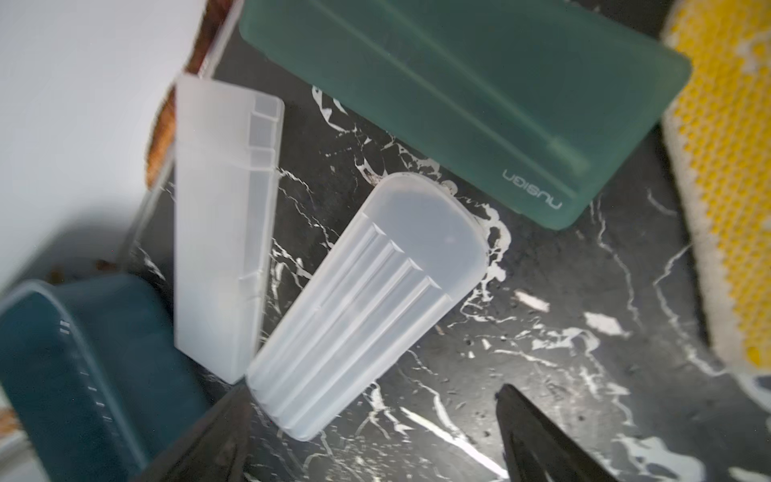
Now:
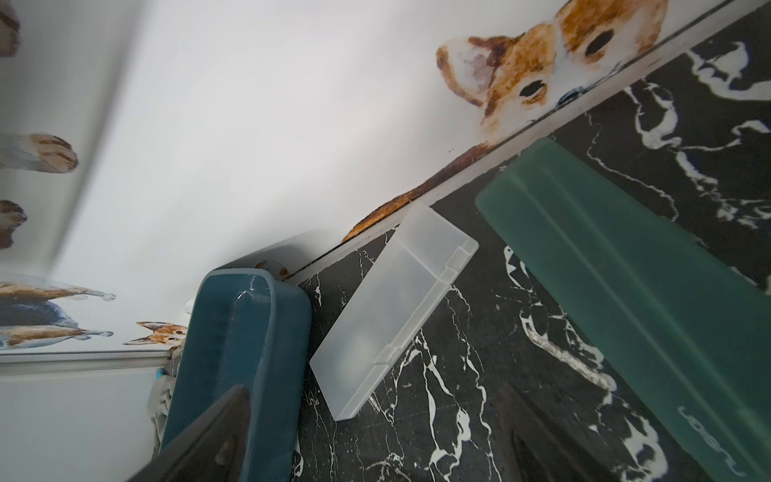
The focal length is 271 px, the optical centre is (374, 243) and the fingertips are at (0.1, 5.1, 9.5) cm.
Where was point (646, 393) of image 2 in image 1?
[476, 175]
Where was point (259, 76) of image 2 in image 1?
out of view
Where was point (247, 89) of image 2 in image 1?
out of view
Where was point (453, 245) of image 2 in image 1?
[244, 113]
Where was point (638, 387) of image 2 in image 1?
[468, 174]
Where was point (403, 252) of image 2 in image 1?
[201, 153]
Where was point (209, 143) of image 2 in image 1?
out of view
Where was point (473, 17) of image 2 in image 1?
out of view
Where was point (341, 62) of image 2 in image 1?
out of view
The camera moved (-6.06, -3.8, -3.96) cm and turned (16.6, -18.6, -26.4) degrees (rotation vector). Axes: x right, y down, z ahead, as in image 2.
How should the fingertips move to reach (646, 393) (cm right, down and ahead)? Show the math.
Same point in image 1: (476, 175)
Lens distortion: small, but non-square pixels can throw off triangulation
Depth ≈ 15.6 cm
Right of the camera ≈ 15.8 cm
Down from the camera ≈ 8.1 cm
Offset = (right, down, depth) - fingertips = (15.8, 8.1, 15.6) - (0.1, 5.1, 9.5) = (15.7, 3.0, 6.1) cm
Between the fingers? no
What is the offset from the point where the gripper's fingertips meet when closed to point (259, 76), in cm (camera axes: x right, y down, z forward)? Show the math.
Same point in image 1: out of view, so can't triangulate
Depth ≈ 19.2 cm
Right of the camera ≈ -8.1 cm
Down from the camera ≈ -11.0 cm
Offset = (right, down, depth) - fingertips = (-8.1, -11.0, 19.2) - (0.1, 5.1, 9.5) = (-8.2, -16.1, 9.7) cm
Between the fingers? no
